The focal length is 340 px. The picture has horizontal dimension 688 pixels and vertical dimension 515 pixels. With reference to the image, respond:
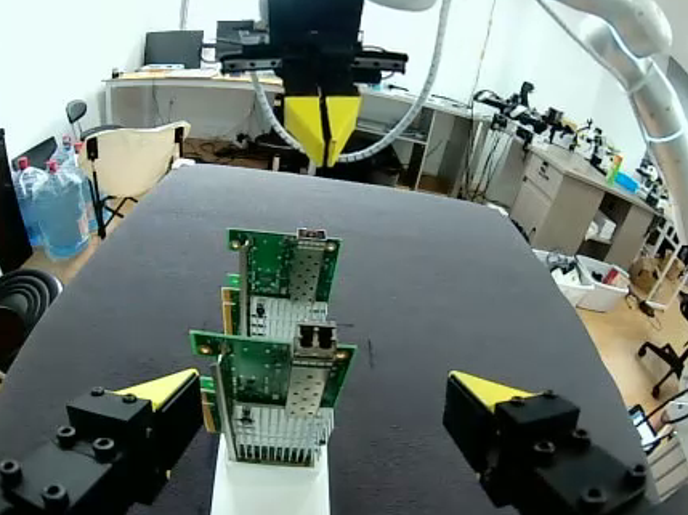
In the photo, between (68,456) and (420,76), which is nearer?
(68,456)

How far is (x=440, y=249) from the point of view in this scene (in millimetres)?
502

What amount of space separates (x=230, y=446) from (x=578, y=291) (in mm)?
2022

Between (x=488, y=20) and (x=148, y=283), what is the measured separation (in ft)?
10.251

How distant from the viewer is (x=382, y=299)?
387 millimetres

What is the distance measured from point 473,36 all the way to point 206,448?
313.7 cm

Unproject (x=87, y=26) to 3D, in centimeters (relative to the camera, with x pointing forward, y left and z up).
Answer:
(146.1, 182.4, 168.4)

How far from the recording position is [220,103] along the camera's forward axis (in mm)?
2632

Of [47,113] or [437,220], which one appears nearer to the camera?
[437,220]

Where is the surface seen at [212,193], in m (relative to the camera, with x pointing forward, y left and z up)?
(0.519, 0.216, 0.106)

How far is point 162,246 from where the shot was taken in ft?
1.263

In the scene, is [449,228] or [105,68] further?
[105,68]

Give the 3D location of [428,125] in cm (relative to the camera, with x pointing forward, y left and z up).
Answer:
(246.0, -68.0, 102.9)

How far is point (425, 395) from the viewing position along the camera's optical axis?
286 mm

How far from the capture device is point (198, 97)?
257.6 centimetres

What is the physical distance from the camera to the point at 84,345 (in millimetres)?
242

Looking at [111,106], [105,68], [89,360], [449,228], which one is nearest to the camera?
[89,360]

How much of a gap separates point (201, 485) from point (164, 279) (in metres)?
0.232

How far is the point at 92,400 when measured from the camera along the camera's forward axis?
59 mm

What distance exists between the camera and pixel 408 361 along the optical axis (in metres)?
0.316

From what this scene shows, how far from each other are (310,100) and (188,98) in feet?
10.075

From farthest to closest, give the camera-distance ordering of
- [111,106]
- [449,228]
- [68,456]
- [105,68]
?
[111,106]
[105,68]
[449,228]
[68,456]

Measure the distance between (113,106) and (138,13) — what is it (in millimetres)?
926
